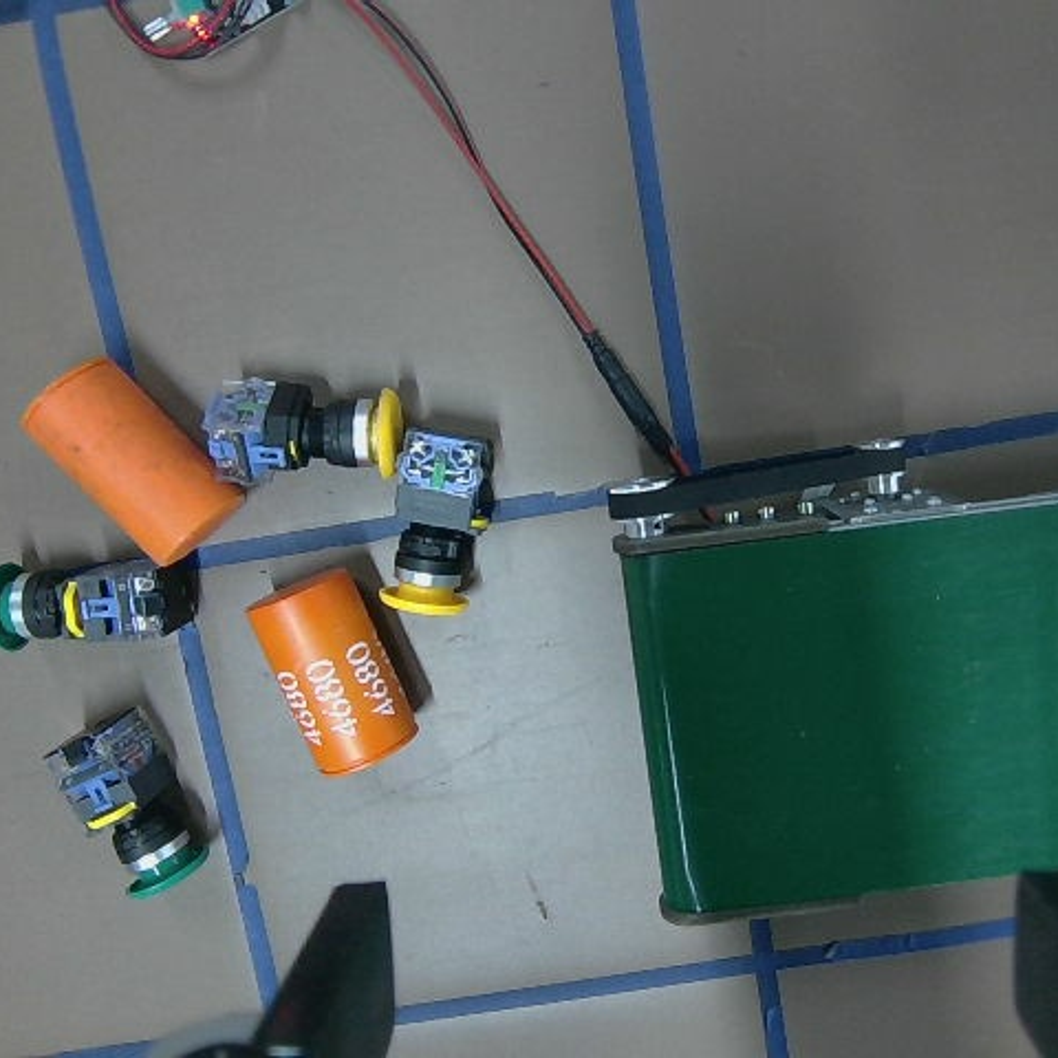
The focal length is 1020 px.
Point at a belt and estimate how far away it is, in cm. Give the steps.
Position in the image: (964, 686)
Opposite edges: (966, 506), (1008, 874)
Size in the image = sqrt((1008 - 966)**2 + (874 - 506)**2) = 370 px
Real size ~ 15.0 cm
Depth = focal length * real size / size in the image = 1020 * 15.0 / 370 = 41.4 cm
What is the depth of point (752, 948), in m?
0.49
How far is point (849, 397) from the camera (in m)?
0.45
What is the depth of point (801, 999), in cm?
49.8
